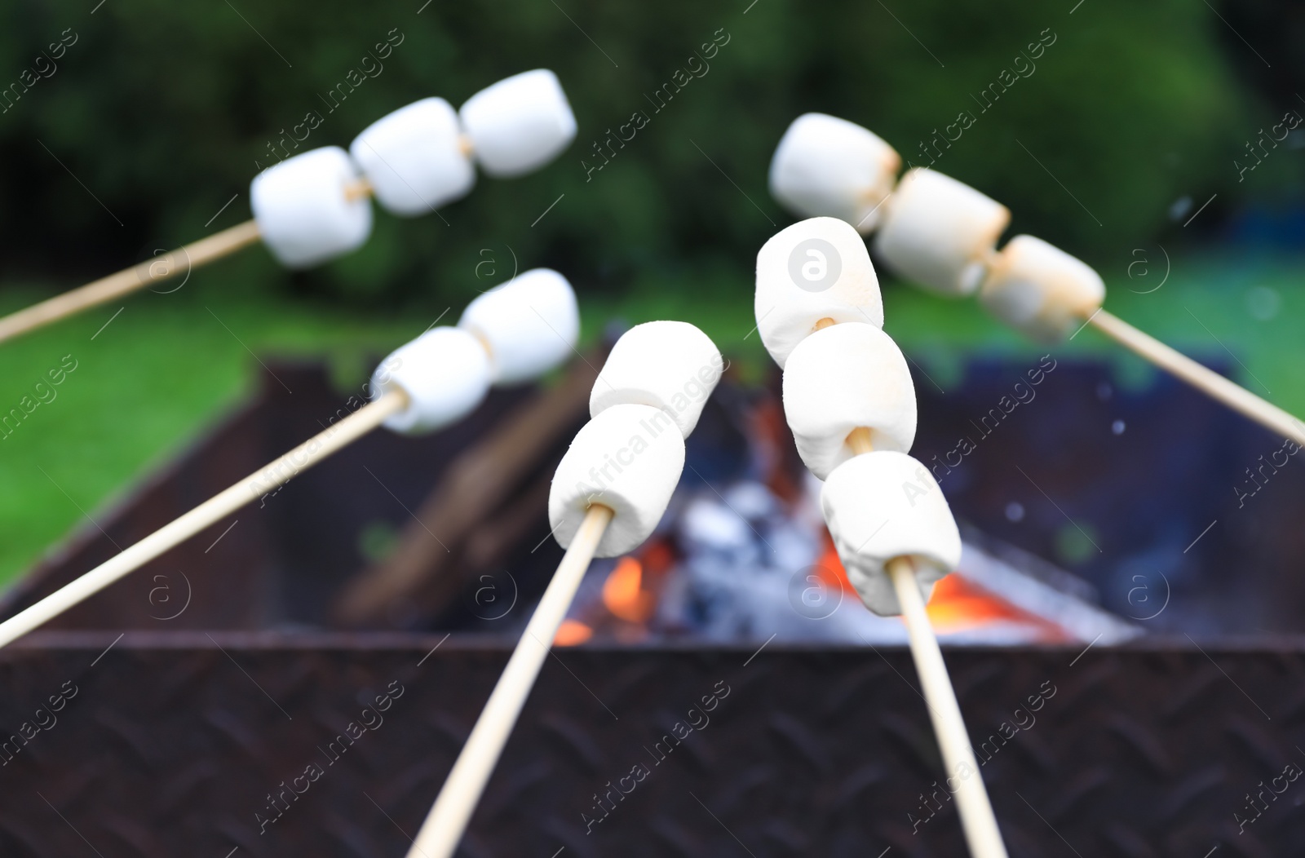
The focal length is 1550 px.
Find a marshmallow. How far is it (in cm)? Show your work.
Pixel: (889, 524)
Endpoints: (861, 455), (926, 600)
Size in pixels = sqrt((926 - 861)^2 + (600 - 455)^2) = 159 px
Physical size ≈ 3.0 cm
Distance = focal length * physical size / size in pixels = 1550 * 3.0 / 159 = 29.2 cm
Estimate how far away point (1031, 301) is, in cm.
40.7
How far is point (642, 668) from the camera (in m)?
0.359
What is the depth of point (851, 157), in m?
0.400
